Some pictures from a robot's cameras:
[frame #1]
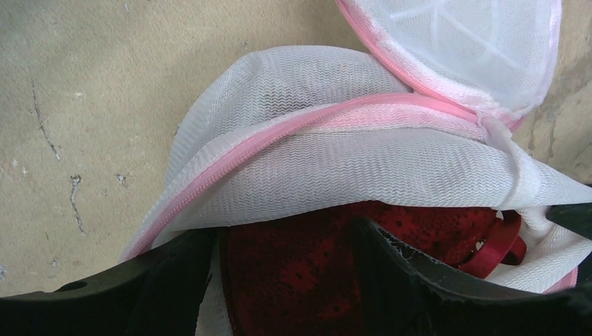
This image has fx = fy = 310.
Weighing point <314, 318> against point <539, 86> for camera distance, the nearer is point <314, 318>.
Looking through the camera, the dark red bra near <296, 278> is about 13.3 cm away.
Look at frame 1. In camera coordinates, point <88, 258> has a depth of 16.1 cm.
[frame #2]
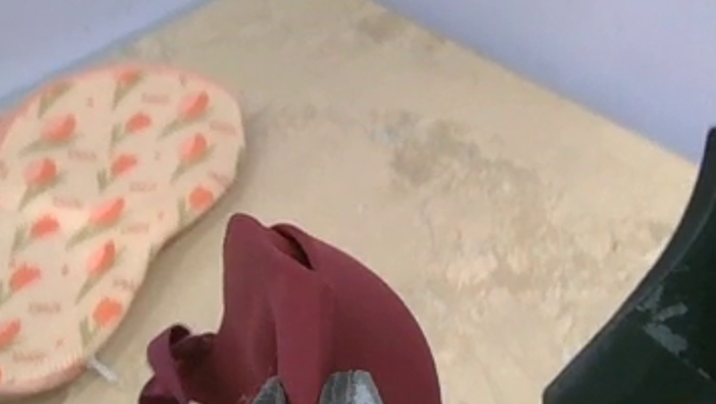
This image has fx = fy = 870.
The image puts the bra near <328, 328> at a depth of 14.4 cm.
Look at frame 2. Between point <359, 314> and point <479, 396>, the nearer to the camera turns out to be point <359, 314>.
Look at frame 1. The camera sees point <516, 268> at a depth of 13.3 cm.
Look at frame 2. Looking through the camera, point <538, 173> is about 70.4 cm away.
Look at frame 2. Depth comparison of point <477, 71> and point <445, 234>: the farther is point <477, 71>.
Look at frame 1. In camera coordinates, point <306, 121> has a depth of 10.7 cm.
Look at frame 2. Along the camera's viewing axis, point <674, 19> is 71.0 cm out.
